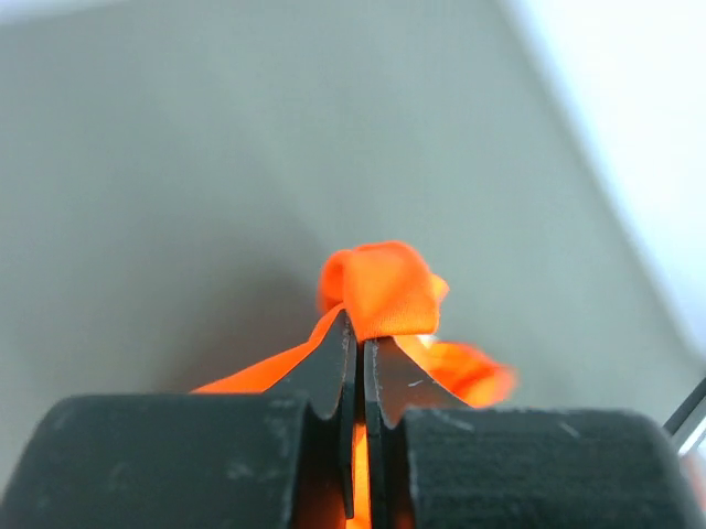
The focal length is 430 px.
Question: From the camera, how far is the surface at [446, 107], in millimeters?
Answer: 518mm

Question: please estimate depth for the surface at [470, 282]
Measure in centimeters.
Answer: 48.6cm

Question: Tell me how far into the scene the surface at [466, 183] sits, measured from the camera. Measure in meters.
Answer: 0.509m

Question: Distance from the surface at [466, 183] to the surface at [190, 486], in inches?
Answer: 20.1in

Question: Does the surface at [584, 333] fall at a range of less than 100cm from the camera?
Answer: yes

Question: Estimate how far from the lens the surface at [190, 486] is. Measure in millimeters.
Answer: 30mm

